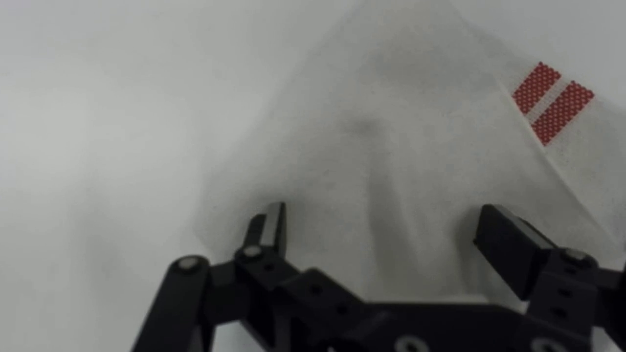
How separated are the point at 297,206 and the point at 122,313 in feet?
0.396

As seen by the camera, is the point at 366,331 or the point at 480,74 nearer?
the point at 366,331

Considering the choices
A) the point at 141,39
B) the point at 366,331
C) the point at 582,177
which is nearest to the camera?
the point at 366,331

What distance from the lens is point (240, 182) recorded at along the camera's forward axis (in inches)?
7.21

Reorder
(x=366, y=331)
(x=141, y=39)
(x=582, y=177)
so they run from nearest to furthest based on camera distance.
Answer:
1. (x=366, y=331)
2. (x=582, y=177)
3. (x=141, y=39)

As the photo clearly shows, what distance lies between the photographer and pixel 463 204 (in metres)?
0.165

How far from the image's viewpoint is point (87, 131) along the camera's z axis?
199 mm

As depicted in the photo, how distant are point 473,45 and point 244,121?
11.5cm

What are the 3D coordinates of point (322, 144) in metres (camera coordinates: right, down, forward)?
(0.004, -0.016, 0.174)

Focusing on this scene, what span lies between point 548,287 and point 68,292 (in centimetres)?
23.6

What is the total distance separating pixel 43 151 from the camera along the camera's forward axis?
20.4 cm

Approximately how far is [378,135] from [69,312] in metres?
0.202

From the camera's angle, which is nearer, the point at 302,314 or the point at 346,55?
the point at 302,314

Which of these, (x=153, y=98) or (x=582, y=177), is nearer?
(x=582, y=177)

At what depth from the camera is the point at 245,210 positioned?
0.183 meters

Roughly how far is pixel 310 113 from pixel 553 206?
4.62 inches

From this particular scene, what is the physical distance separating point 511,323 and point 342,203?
0.093m

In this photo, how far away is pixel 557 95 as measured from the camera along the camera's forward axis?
0.159 m

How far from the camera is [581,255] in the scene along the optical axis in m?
0.117

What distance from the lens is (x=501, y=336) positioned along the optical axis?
0.281 feet

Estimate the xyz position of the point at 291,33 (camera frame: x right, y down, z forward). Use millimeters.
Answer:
(-12, -71, 178)

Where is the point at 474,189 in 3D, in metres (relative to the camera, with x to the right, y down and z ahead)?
(0.073, 0.005, 0.164)

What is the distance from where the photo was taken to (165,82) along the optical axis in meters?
0.190
